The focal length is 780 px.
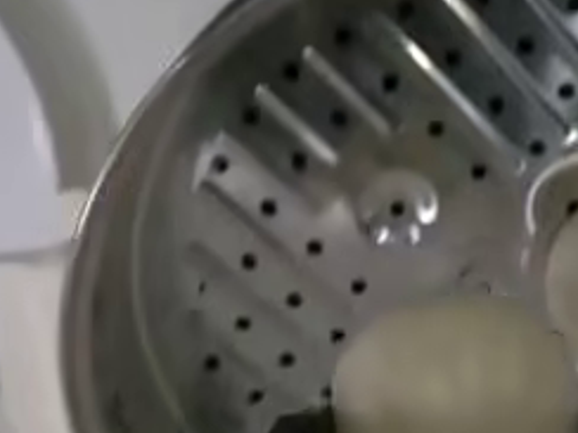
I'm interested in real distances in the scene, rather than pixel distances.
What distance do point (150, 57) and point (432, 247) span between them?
0.677 feet

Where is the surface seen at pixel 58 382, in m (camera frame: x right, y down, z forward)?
(-0.076, 0.056, 0.277)

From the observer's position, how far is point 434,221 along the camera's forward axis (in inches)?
12.34

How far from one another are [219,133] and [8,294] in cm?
9.3

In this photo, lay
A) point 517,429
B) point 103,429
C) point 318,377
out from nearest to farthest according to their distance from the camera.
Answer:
1. point 517,429
2. point 103,429
3. point 318,377

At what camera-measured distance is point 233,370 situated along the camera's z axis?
34.2 cm

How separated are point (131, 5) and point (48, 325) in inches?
8.44

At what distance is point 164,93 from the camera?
226 mm

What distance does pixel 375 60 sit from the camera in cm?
29.3

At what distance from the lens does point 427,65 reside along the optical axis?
0.292m

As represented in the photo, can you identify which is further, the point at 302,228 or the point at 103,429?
the point at 302,228

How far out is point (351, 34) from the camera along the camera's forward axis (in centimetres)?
29.0

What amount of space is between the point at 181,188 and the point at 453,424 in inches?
6.01

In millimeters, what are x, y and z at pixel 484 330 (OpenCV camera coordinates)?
(58, 33, 222)

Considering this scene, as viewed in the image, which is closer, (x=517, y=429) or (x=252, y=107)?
(x=517, y=429)

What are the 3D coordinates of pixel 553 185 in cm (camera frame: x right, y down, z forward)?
(10.8, -1.3, 30.5)

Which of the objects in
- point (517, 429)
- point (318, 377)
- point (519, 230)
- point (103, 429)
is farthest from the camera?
point (318, 377)

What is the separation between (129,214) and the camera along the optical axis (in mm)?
301

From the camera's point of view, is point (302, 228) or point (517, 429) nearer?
point (517, 429)

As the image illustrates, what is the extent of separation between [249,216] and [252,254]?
0.66 inches

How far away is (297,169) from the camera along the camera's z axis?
310mm

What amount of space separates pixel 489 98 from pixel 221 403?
0.573 feet

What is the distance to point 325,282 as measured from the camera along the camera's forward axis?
32.5cm
